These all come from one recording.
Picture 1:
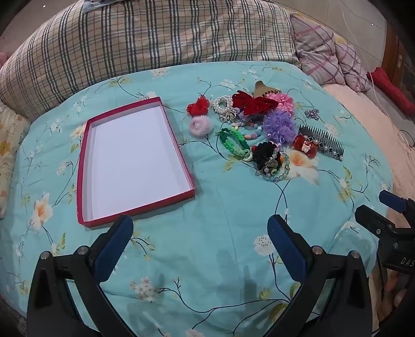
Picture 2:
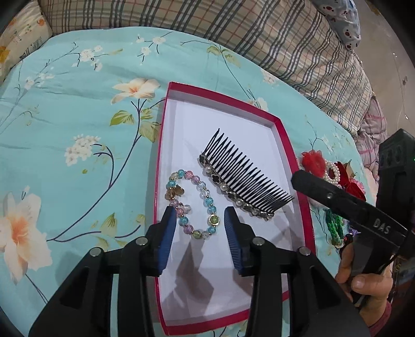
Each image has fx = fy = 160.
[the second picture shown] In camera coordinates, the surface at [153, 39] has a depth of 225 mm.
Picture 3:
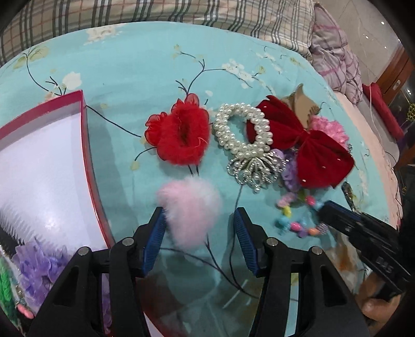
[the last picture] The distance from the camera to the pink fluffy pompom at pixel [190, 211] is 100 mm.
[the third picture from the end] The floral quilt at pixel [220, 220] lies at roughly 216 mm from the camera.
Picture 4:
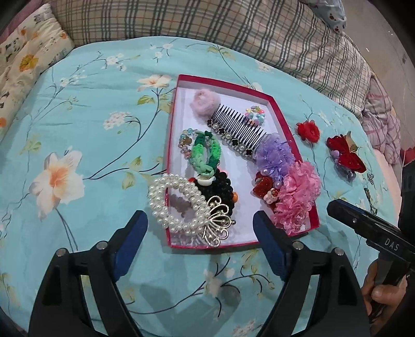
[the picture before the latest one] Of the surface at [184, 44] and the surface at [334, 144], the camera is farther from the surface at [184, 44].
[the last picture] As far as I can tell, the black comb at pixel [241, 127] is 229 mm from the camera.
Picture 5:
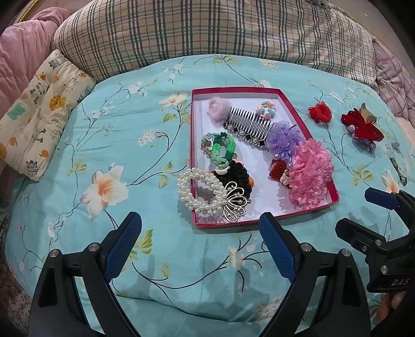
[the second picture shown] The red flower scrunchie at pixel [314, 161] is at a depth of 253 mm.
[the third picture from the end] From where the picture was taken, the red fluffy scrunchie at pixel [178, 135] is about 122 mm away.
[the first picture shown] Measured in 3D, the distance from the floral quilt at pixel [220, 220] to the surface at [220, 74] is 436 mm.
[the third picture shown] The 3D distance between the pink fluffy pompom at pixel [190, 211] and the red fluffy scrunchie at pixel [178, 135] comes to 59 mm.
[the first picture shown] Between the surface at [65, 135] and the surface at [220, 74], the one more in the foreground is the surface at [65, 135].
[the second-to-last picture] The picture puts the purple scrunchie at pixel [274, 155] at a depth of 197 mm.
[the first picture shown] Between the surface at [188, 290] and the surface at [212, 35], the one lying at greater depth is the surface at [212, 35].
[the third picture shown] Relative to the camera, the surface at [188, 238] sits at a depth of 102 mm.
